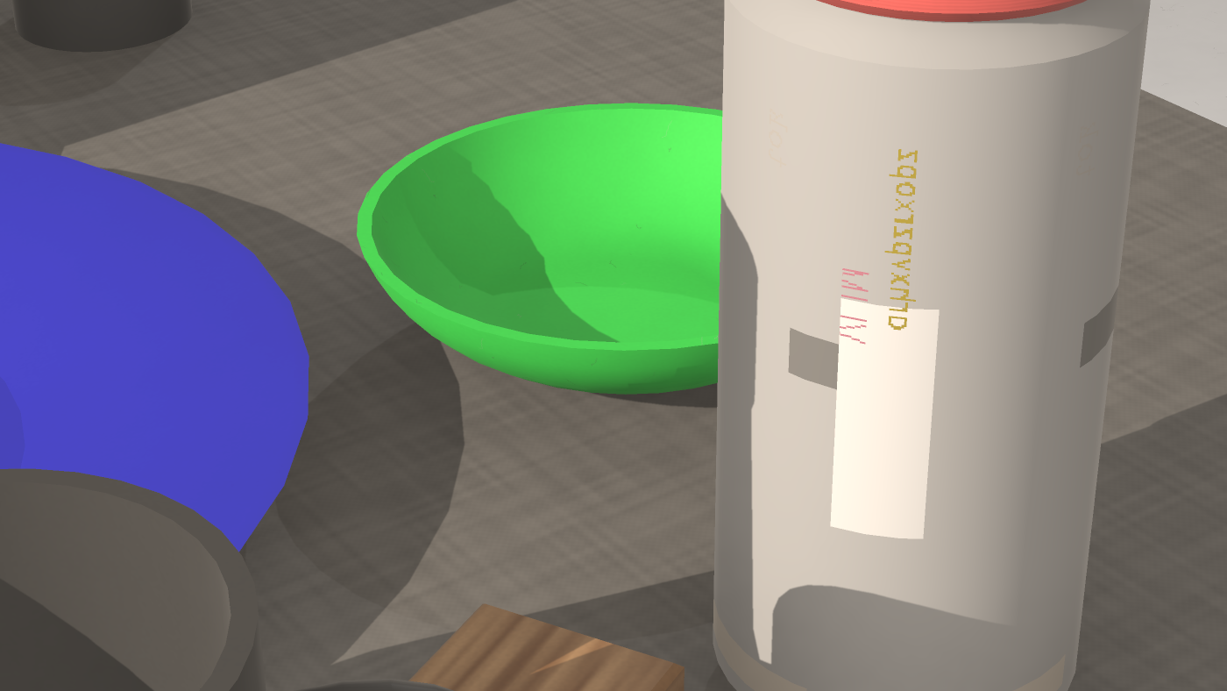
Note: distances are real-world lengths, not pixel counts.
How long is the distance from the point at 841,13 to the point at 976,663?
4.24 inches

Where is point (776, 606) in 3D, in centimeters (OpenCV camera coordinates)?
(2.5, 4.1, 37.9)

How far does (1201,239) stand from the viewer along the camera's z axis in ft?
1.79

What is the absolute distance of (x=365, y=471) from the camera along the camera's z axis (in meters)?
0.47

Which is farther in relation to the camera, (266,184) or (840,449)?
(266,184)

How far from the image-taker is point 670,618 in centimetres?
42.4

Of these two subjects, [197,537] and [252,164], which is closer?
[197,537]

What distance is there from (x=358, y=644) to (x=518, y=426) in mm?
75

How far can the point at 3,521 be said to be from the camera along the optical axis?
0.955ft

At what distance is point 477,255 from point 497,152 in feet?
0.09

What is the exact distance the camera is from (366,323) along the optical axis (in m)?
0.52

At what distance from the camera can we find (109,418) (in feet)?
1.53

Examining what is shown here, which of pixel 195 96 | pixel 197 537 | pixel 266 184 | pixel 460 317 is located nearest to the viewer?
pixel 197 537

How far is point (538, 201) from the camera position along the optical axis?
0.54 meters

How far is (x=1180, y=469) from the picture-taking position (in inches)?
18.30

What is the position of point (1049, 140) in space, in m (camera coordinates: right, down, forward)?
(0.060, -0.028, 0.332)

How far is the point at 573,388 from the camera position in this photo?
1.548ft

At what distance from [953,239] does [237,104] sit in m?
0.32

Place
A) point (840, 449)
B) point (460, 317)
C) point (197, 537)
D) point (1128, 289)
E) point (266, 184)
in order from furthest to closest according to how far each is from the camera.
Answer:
1. point (266, 184)
2. point (1128, 289)
3. point (460, 317)
4. point (840, 449)
5. point (197, 537)

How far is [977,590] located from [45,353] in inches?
8.44

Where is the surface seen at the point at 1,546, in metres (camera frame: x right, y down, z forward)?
(-0.074, 0.024, 0.293)

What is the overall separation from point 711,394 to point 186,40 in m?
0.23

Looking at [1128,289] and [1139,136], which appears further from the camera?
[1139,136]
